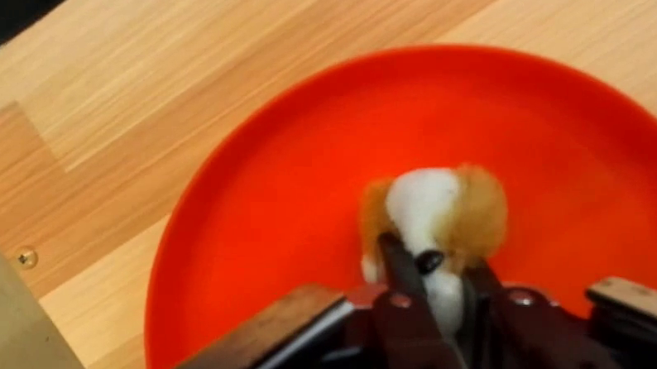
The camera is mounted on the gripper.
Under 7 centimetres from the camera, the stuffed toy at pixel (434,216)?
no

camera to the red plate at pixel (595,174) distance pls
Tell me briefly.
From the viewpoint of this photo, the red plate at pixel (595,174) is 18.1 centimetres away.

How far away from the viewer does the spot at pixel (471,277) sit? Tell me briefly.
Measured from the camera, the spot at pixel (471,277) is 14.1 centimetres away.

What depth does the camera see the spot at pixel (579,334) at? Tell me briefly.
The spot at pixel (579,334) lies at roughly 10.7 centimetres from the camera.

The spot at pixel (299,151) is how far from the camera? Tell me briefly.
Looking through the camera, the spot at pixel (299,151) is about 19.7 centimetres away.

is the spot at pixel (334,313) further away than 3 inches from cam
yes

